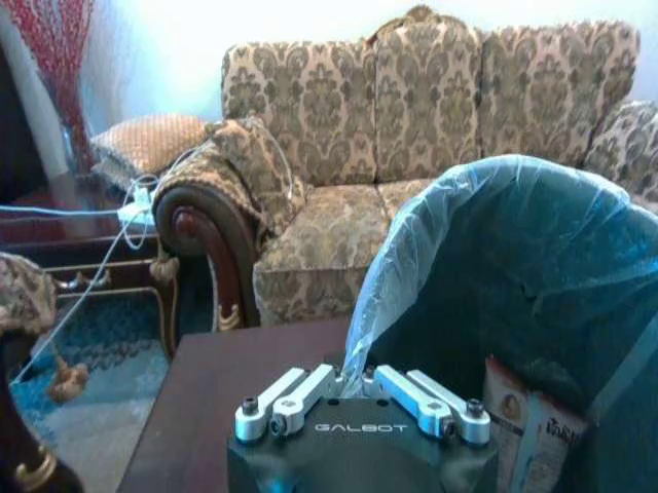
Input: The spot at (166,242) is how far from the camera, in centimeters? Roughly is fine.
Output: approximately 113cm
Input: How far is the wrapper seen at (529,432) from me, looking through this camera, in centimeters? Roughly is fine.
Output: approximately 28cm
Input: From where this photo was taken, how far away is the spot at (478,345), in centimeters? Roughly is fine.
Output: approximately 31cm
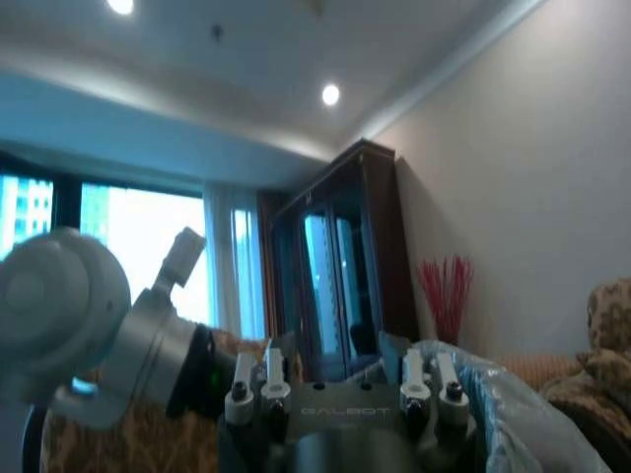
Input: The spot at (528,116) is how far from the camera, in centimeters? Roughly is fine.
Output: approximately 202cm
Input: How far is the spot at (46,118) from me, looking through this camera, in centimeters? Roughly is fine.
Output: approximately 246cm
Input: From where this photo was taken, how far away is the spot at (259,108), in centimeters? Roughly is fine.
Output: approximately 295cm
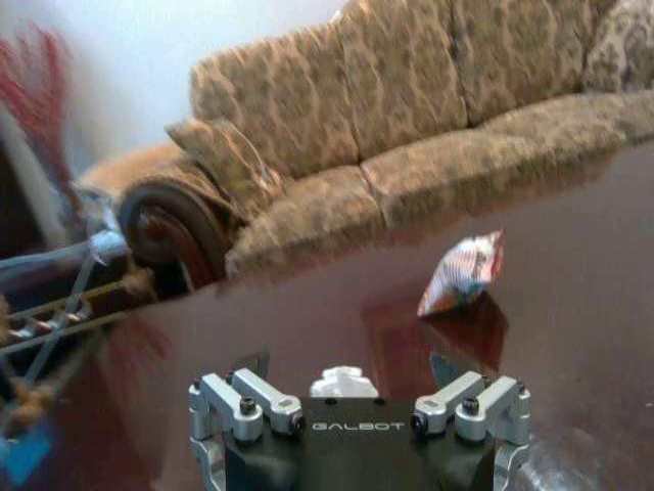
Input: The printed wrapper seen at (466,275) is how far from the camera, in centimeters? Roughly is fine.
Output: approximately 38cm
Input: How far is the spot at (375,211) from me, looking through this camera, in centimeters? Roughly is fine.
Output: approximately 106cm
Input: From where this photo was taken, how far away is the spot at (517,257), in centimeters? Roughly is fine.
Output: approximately 45cm
